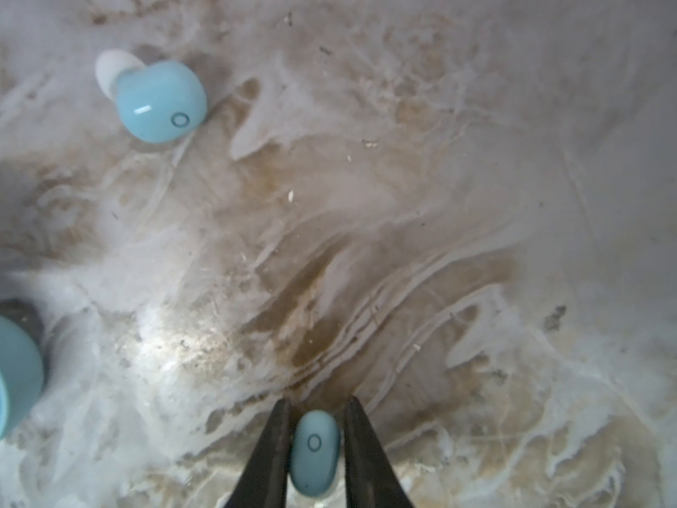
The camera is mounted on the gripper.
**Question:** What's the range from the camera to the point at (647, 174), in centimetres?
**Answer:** Its depth is about 9.7 cm.

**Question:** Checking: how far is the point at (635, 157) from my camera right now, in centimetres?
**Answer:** Estimated at 9.5 cm.

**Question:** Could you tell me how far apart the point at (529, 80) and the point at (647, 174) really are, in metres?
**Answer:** Just about 0.049 m.

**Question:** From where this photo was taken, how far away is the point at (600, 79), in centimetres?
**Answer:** Roughly 9.0 cm.

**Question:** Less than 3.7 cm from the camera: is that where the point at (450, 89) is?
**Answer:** nope

